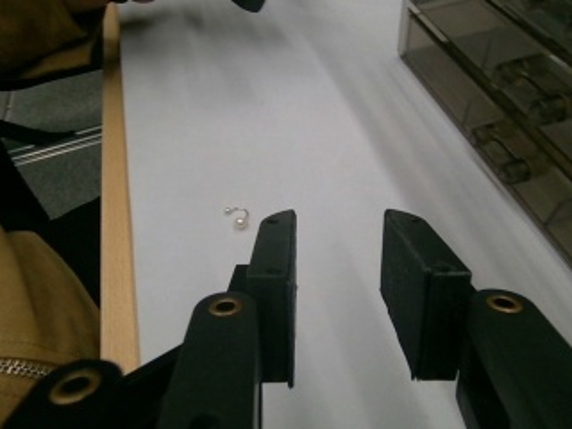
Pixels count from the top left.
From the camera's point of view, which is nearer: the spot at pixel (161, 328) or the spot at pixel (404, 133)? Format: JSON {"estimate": "spot at pixel (161, 328)"}
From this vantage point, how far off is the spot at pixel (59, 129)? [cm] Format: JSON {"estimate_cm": 131.2}
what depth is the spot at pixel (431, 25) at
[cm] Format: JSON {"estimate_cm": 21.4}
